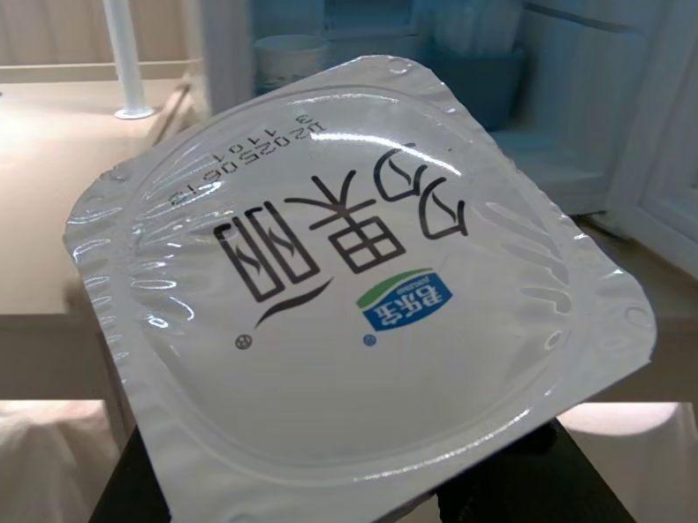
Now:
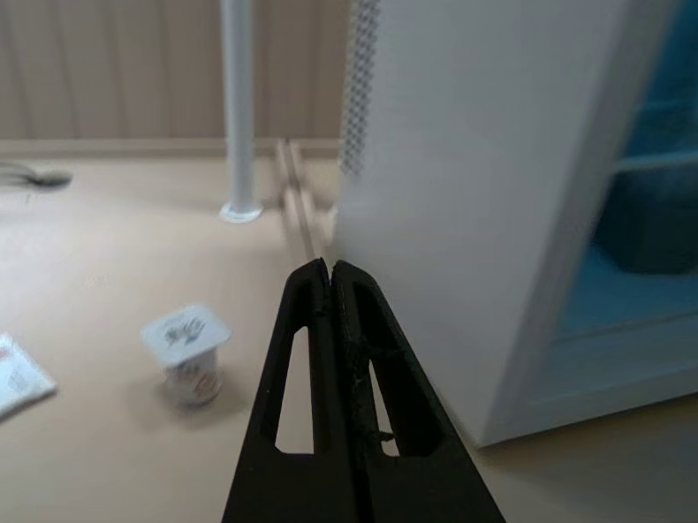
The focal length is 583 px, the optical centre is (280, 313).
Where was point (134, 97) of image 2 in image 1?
[62, 23]
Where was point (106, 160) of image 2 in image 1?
[39, 83]
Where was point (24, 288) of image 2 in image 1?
out of view
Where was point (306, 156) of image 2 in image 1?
hidden
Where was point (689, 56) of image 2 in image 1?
out of view
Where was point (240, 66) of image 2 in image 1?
out of view
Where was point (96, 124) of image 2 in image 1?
[31, 50]
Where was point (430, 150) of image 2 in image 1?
out of view
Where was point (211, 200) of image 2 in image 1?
[115, 108]
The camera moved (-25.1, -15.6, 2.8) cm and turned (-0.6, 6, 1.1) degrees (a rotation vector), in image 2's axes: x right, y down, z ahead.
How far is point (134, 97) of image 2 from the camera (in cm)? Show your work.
In image 1: (62, 23)
Lens distortion: small
Without the rotation = (62, 23) rotated by (0.6, -6, -1.1) degrees = (-18, 6)
Disparity in x = -18 − 134 = -152 px
Pixels from centre = -18 − 280 = -298 px
Depth = (focal length × move right − pixels from centre × move ahead) / disparity = (583 × (-25.1) − (-298) × 2.8) / (-152) = (-14633.3 − (-834.4)) / (-152) = -13798.9 / (-152) = 90.8 cm
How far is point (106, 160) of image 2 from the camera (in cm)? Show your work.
In image 1: (39, 83)
Lens distortion: small
Without the rotation = (39, 83) rotated by (0.6, -6, -1.1) degrees = (-42, 69)
Disparity in x = -42 − 106 = -148 px
Pixels from centre = -42 − 280 = -322 px
Depth = (focal length × move right − pixels from centre × move ahead) / disparity = (583 × (-25.1) − (-322) × 2.8) / (-148) = (-14633.3 − (-901.6)) / (-148) = -13731.7 / (-148) = 92.8 cm
